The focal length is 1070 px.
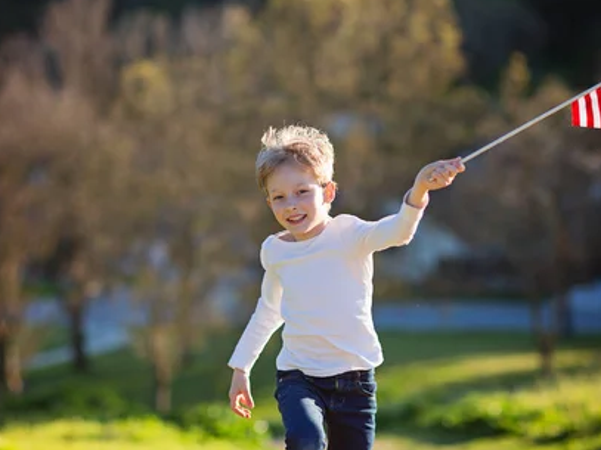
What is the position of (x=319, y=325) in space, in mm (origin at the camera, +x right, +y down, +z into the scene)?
(78, 407, 4343)

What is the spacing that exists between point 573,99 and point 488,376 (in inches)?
601

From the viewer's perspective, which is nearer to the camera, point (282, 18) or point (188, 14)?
point (282, 18)

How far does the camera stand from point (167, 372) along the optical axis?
1924 centimetres

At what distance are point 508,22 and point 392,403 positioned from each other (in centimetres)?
3461

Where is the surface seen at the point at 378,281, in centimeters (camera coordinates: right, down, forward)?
(146, 104, 1998)

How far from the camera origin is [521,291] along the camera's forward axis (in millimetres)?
36002

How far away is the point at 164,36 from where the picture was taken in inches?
1117

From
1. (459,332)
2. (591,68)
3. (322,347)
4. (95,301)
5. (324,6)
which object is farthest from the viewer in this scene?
(591,68)

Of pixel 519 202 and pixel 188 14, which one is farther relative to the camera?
pixel 188 14

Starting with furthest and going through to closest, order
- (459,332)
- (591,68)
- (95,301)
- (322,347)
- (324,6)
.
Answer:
(591,68)
(95,301)
(459,332)
(324,6)
(322,347)

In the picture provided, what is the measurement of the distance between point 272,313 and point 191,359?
21046 millimetres

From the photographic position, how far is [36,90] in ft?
69.5

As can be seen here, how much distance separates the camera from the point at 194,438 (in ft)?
32.0

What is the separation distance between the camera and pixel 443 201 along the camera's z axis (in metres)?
32.1

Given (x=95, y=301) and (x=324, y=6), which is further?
(x=95, y=301)

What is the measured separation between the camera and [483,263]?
120ft

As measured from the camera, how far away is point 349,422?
4359 millimetres

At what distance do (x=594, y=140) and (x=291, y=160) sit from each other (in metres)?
18.3

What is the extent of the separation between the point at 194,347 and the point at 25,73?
28.3 feet

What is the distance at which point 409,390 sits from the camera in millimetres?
18771

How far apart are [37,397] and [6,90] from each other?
7.01 meters

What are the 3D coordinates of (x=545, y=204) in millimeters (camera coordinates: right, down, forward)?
(4846, -408, 21257)
